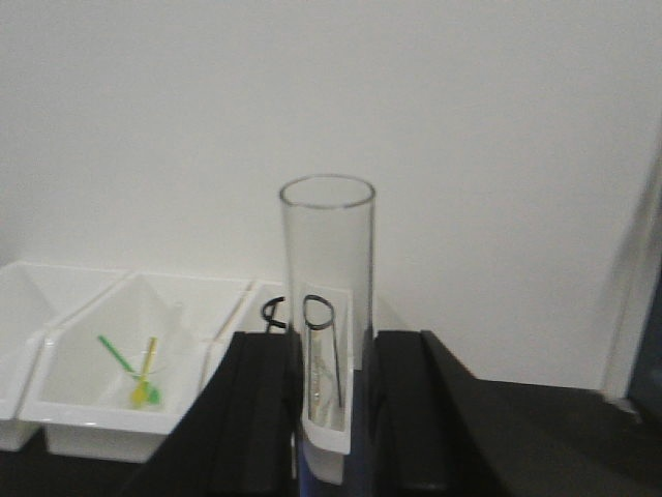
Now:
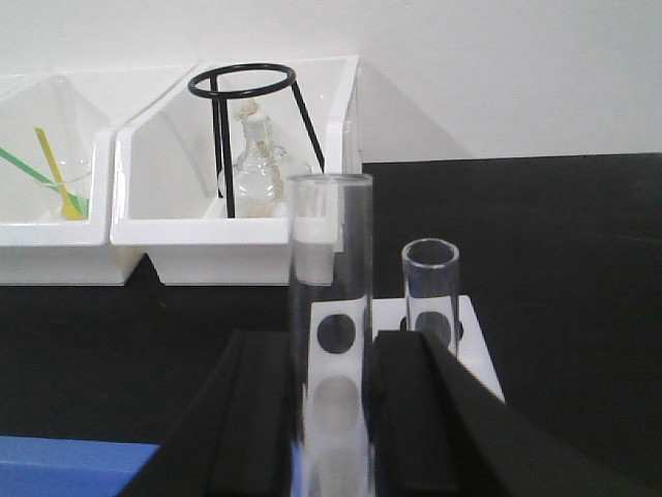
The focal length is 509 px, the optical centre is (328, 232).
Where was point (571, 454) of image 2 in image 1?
on the gripper
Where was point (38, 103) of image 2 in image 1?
[127, 298]
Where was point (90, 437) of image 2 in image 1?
out of view
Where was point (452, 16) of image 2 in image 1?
[444, 275]
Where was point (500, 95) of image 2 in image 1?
[475, 332]
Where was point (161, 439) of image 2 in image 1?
out of view
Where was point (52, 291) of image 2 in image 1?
[129, 465]
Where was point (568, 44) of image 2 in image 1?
[524, 304]
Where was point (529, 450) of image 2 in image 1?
on the gripper
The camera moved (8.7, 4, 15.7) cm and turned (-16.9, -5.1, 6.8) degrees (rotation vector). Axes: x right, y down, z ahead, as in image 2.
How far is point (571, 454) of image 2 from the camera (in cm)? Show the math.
Same point in image 1: it moves with the camera, so can't triangulate
Depth by eye: about 6.9 cm
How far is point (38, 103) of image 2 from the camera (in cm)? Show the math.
Same point in image 1: (127, 298)
Lens distortion: small
With the camera's turn undone = (127, 298) rotated by (16.9, 5.1, -6.8) degrees = (178, 167)
Disparity in x = 178 - 38 = 140 px
Pixels from centre = 178 - 328 = -150 px
Depth = (focal length * move right - pixels from centre * move ahead) / disparity = (509 * 8.7 - (-150) * 15.7) / 140 = (4428.3 - (-2355)) / 140 = 6783.3 / 140 = 48.5 cm
